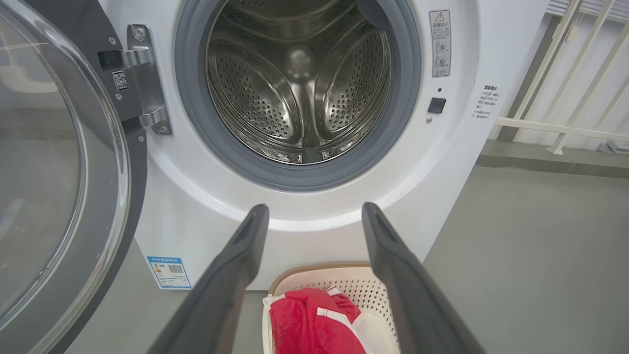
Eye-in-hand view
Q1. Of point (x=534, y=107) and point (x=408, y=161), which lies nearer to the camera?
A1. Point (x=408, y=161).

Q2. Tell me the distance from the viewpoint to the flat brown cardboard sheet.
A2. I don't see any flat brown cardboard sheet in this image.

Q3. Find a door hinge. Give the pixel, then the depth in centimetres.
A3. (x=143, y=79), 31.3 cm

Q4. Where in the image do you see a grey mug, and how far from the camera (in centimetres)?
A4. This photo doesn't show any grey mug.

